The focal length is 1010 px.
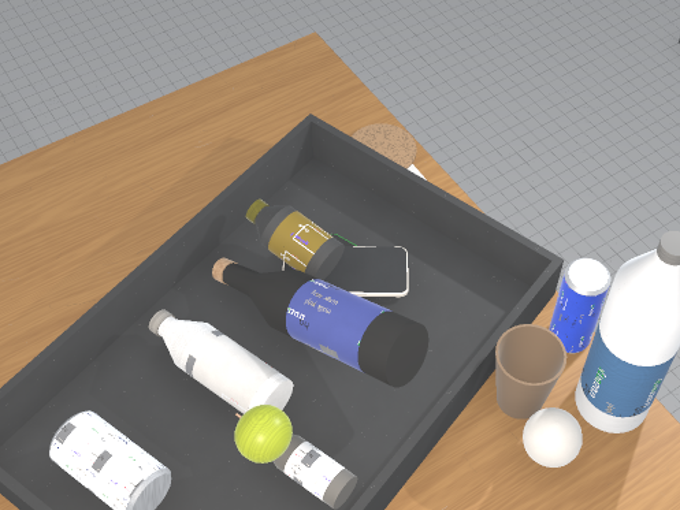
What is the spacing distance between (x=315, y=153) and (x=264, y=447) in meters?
0.487

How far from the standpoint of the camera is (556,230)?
2.148 meters

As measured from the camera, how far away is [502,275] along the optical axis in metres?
1.298

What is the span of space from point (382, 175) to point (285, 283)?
0.776ft

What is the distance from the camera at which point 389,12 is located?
2.570 m

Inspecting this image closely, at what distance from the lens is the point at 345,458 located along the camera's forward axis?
3.779ft

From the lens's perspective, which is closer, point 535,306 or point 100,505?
point 100,505

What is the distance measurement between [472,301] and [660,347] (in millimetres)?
310

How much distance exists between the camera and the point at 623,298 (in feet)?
3.253

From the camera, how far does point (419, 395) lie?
119.7 cm

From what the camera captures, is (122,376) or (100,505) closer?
(100,505)

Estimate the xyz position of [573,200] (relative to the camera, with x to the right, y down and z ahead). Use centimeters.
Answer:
(51.3, -12.0, 219.7)

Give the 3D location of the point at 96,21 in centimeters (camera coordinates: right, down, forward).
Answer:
(-59.8, -57.6, 255.9)

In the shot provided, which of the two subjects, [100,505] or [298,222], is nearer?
[100,505]

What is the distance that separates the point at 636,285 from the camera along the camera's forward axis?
3.206 feet

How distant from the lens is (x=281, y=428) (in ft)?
3.539

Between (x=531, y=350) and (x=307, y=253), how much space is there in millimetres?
293
